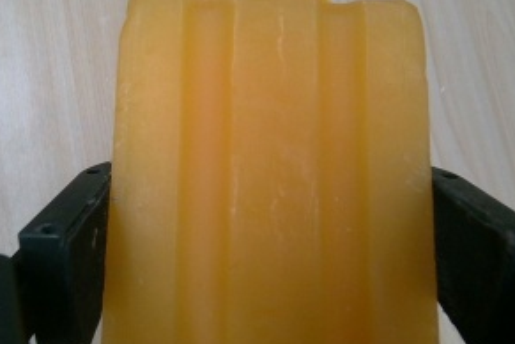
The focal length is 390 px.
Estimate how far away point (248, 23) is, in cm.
8.2
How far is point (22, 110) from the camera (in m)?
0.20
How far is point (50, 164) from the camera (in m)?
0.20
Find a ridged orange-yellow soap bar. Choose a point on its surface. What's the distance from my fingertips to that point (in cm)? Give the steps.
Where the fingertips would meet: at (256, 176), depth ≈ 11.2 cm
Ridged orange-yellow soap bar: at (271, 254), depth ≈ 7.6 cm
Ahead = object depth − fingertip depth = 7.6 − 11.2 = -3.6 cm
Right of the fingertips ≈ 0.0 cm
Down from the fingertips ≈ 1.3 cm
Straight-line distance = √(ahead² + right² + down²) = √((-3.6)² + 0.0² + 1.3²) = 3.8 cm
